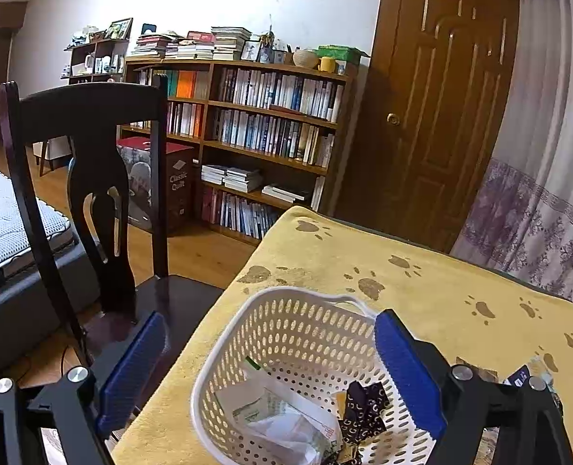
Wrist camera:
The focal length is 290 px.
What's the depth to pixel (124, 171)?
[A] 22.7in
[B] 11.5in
[A]

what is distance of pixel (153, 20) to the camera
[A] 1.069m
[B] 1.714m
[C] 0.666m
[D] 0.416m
[B]

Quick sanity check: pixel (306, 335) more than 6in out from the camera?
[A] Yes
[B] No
[A]

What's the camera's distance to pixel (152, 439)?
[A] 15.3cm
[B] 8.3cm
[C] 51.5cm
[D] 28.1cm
[A]

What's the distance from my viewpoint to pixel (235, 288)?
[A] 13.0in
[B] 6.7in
[A]

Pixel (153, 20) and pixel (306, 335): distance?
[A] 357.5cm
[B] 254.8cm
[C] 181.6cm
[B]

